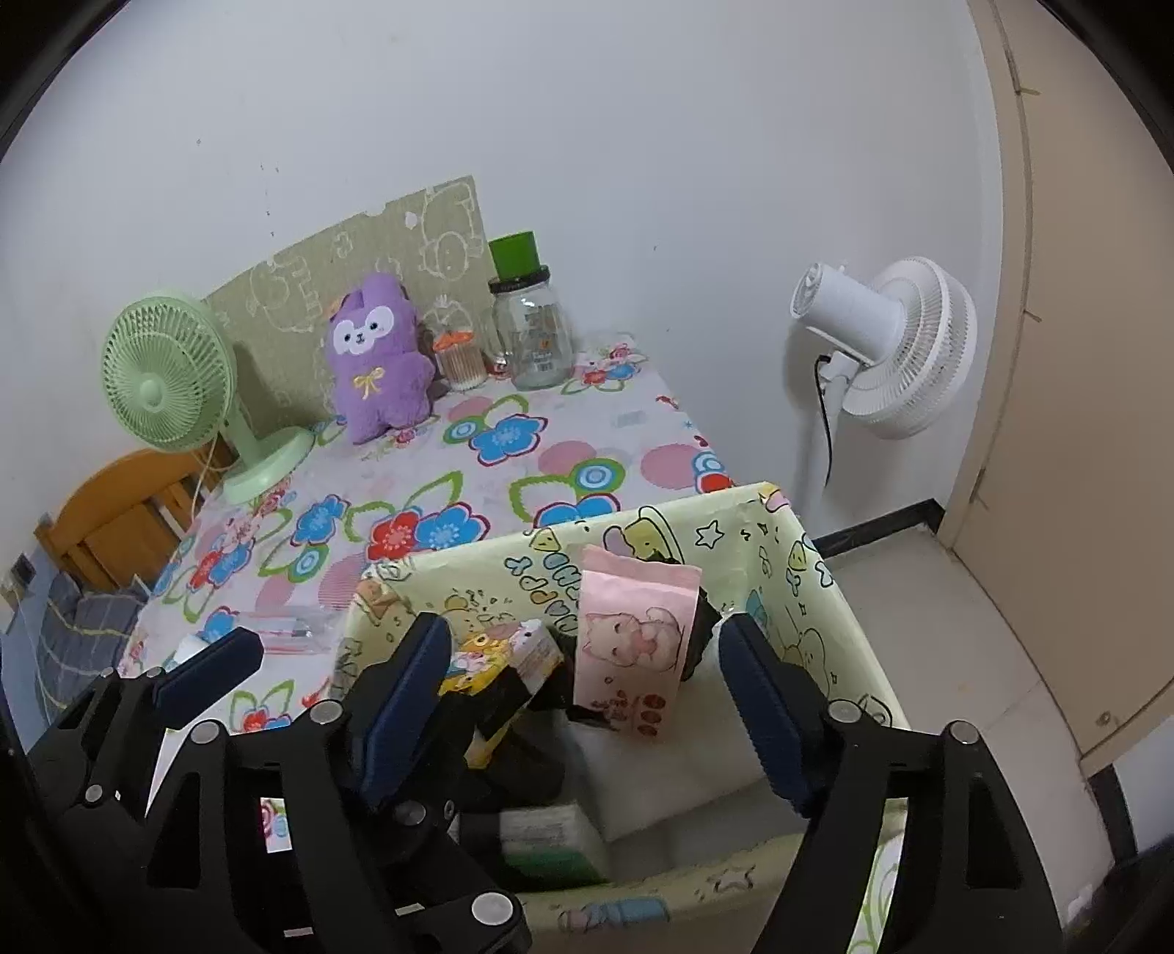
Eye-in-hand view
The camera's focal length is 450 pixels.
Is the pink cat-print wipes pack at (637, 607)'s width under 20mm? no
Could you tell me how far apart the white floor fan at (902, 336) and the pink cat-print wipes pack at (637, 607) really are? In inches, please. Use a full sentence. The actual distance between the white floor fan at (902, 336) and the pink cat-print wipes pack at (637, 607) is close to 23.5in.
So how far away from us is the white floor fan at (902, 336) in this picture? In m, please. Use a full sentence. The depth of the white floor fan at (902, 336) is 0.479m.
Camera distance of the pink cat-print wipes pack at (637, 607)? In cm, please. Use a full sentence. The depth of the pink cat-print wipes pack at (637, 607) is 14.9cm.
